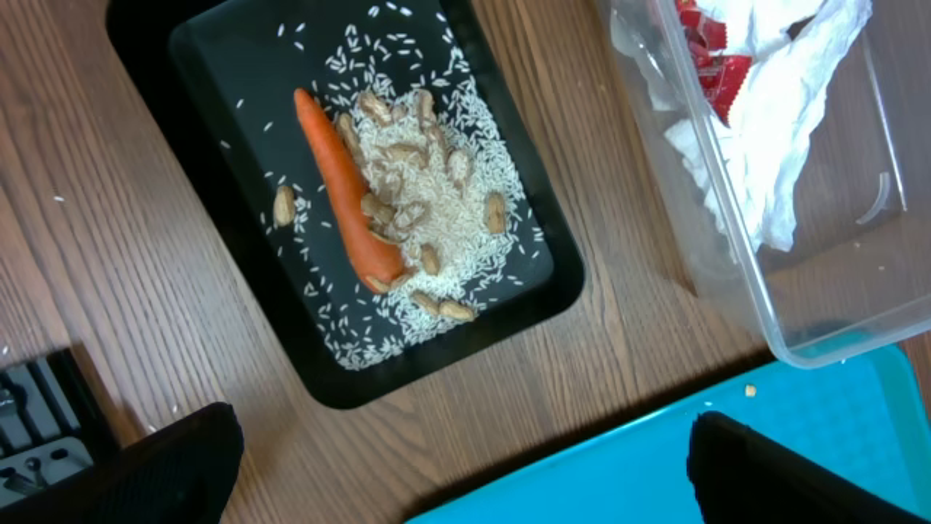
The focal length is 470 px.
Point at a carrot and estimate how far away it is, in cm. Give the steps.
Position in the image: (376, 261)
Edges: (295, 95), (388, 283)
Apparent span = sqrt((388 - 295)^2 + (283 - 95)^2) = 210 px
Real span: about 13.3 cm
Depth = focal length * real span / apparent span = 470 * 13.3 / 210 = 29.8 cm
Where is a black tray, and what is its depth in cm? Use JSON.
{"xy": [143, 22], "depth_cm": 28.6}
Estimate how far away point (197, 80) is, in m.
0.299
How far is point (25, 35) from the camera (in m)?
0.292
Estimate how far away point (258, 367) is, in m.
0.331
